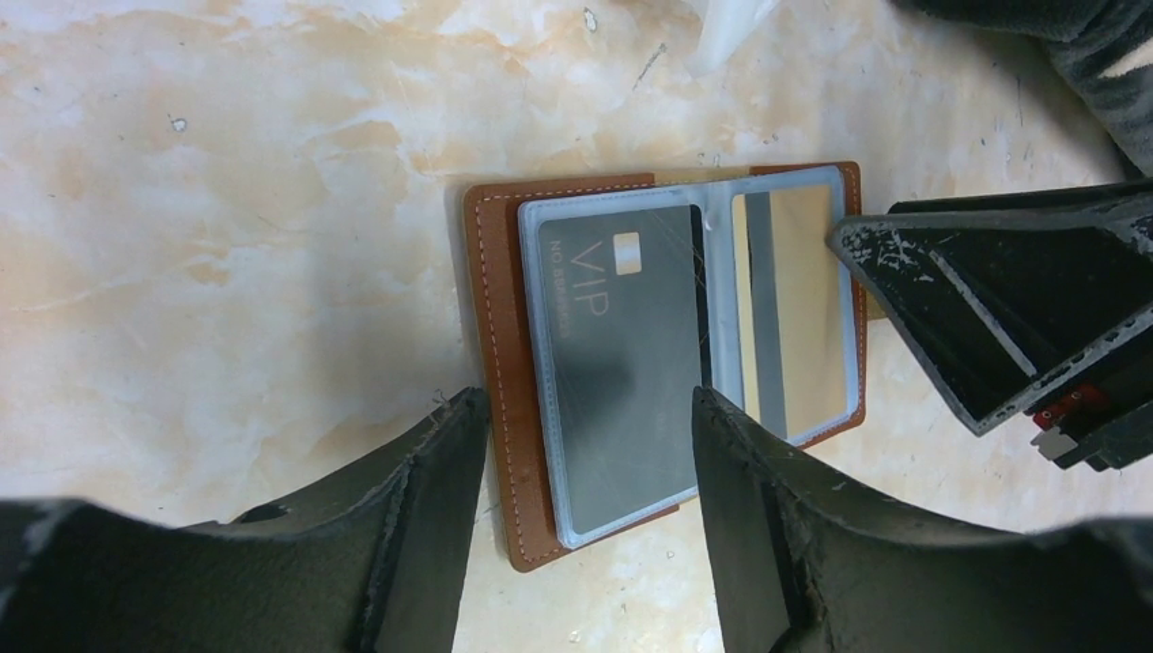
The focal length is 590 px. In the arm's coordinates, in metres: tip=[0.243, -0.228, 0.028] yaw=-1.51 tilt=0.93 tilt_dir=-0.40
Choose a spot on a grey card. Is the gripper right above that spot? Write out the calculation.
Grey card: at (622, 264)
Going straight down, the gripper lands at: (570, 397)
Error right in the picture ≈ 0.015 m
Error up in the picture ≈ 0.035 m
Picture right, in the arm's axes = (cos(yaw), sin(yaw)) = (cos(-1.51), sin(-1.51)) = (0.061, -0.998)
Picture up, in the arm's axes = (-sin(yaw), cos(yaw)) = (0.998, 0.061)
Move = error right * picture right + error up * picture up = 0.015 * (0.061, -0.998) + 0.035 * (0.998, 0.061) = (0.036, -0.013) m
New position = tip + move = (0.243, -0.228) + (0.036, -0.013) = (0.279, -0.241) m
Distance to move = sqrt(0.036^2 + (-0.013)^2) = 0.038 m
Lined up (within 0.02 m)? 0.038 >= 0.02, so no
